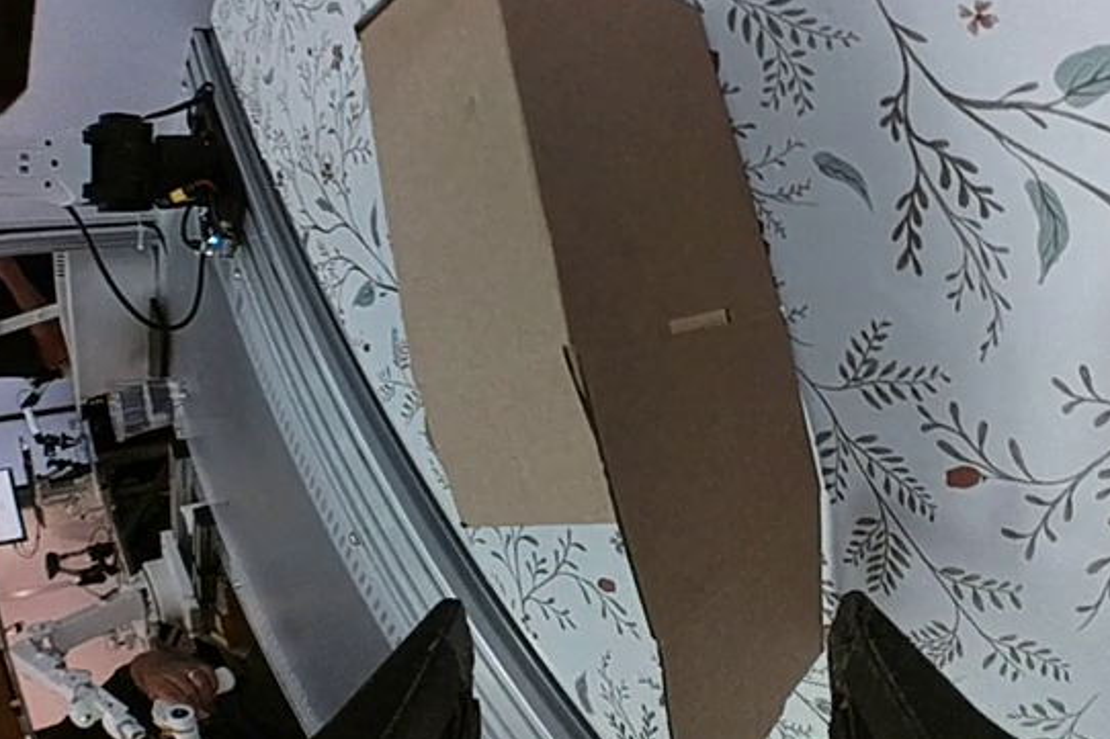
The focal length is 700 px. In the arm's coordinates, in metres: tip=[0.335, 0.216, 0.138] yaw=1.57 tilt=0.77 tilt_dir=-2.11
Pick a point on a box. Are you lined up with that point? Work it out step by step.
Box: at (590, 308)
Going straight down, the gripper lands at: (929, 419)
Offset right in the image ≈ -0.048 m
Offset up in the image ≈ 0.041 m
Image right, in the arm's axes = (cos(yaw), sin(yaw)) = (cos(1.57), sin(1.57)) = (0.001, 1.000)
Image up, in the arm's axes = (-sin(yaw), cos(yaw)) = (-1.000, 0.001)
Move = offset right × image right + offset up × image up = -0.048 × (0.001, 1.000) + 0.041 × (-1.000, 0.001) = (-0.041, -0.048) m
Goal = tip + move = (0.335, 0.216) + (-0.041, -0.048) = (0.294, 0.168) m
Distance to move = √((-0.041)² + (-0.048)²) = 0.063 m
Lined up (within 0.02 m)? 0.063 ≥ 0.02, so no
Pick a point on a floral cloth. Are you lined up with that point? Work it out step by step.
Floral cloth: at (996, 5)
Going straight down, the gripper lands at: (929, 419)
Offset right in the image ≈ 0.023 m
Offset up in the image ≈ 0.120 m
Image right, in the arm's axes = (cos(yaw), sin(yaw)) = (cos(1.57), sin(1.57)) = (0.001, 1.000)
Image up, in the arm's axes = (-sin(yaw), cos(yaw)) = (-1.000, 0.001)
Move = offset right × image right + offset up × image up = 0.023 × (0.001, 1.000) + 0.120 × (-1.000, 0.001) = (-0.120, 0.023) m
Goal = tip + move = (0.335, 0.216) + (-0.120, 0.023) = (0.215, 0.239) m
Distance to move = √((-0.120)² + 0.023²) = 0.122 m
Lined up (within 0.02 m)? 0.122 ≥ 0.02, so no
